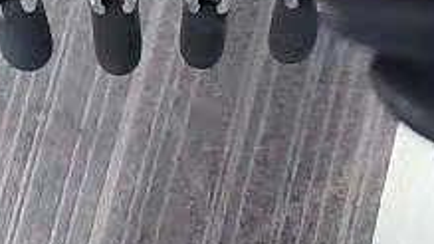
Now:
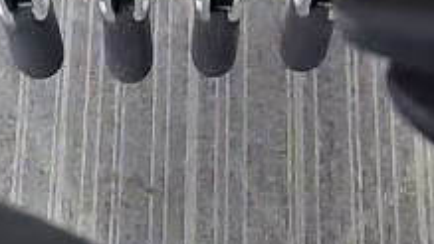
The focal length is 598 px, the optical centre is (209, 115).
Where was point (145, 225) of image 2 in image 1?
[66, 164]
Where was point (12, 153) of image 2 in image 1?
out of view
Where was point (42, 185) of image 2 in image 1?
out of view
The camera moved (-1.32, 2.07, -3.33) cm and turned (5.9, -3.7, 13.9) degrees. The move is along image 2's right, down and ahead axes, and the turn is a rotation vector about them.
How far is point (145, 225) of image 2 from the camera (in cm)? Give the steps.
Same point in image 1: (66, 164)
Lens distortion: small
With the camera's turn undone = (66, 164) rotated by (-5.9, 3.7, -13.9) degrees = (127, 254)
Shift in y = 254 - 225 = 29 px
Pixels from centre = 254 - 115 = 139 px
Depth = (focal length · move down - pixels from centre · move ahead) / shift = (598 · 2.07 - 139 · (-3.33)) / 29 = (1237.86 - (-462.87)) / 29 = 1700.73 / 29 = 58.6 cm
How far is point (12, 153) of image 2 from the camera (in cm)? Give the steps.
Same point in image 1: out of view, so can't triangulate
Depth by eye ≈ 61.5 cm
